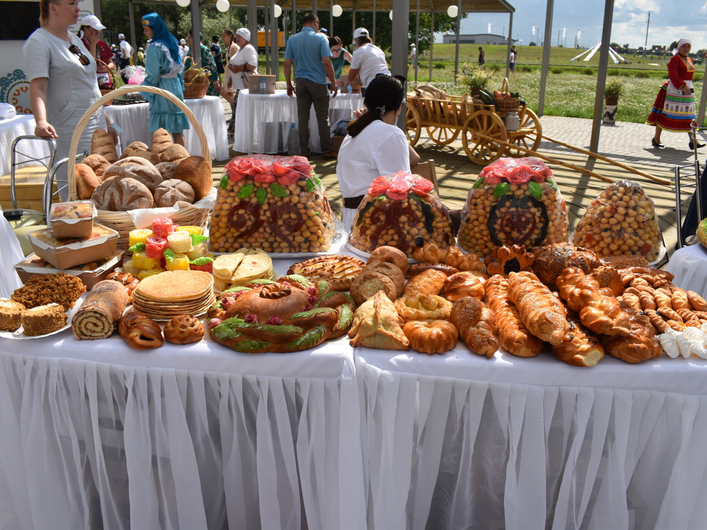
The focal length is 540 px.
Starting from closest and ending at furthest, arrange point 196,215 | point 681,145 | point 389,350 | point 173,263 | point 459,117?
point 389,350
point 173,263
point 196,215
point 459,117
point 681,145

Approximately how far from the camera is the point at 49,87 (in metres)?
3.45

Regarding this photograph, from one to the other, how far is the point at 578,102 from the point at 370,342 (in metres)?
20.2

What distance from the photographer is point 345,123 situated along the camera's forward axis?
7478 mm

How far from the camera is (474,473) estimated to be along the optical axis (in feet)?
5.35

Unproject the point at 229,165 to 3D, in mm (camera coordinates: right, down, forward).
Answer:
(-493, -397, 2147)

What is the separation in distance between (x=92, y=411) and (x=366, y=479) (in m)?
0.81

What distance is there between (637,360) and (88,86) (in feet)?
11.8

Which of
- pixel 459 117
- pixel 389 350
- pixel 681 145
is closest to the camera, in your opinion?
pixel 389 350

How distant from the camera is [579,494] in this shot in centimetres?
156

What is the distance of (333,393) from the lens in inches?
58.7

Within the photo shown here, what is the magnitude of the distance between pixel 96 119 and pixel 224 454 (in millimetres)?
3016

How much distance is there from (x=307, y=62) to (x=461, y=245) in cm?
526

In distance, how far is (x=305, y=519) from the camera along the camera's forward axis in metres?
1.77

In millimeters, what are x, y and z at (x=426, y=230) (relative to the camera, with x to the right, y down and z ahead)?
(282, -132, 2052)

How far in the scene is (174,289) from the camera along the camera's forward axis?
1645 mm

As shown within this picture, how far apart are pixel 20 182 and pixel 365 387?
2.76m

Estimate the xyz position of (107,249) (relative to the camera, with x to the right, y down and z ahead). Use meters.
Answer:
(-0.86, -0.05, 1.88)

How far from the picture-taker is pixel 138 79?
5.98m

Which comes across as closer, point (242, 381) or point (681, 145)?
point (242, 381)

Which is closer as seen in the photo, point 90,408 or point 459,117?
point 90,408

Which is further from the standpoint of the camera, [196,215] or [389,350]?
[196,215]

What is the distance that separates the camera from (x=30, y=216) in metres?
2.98
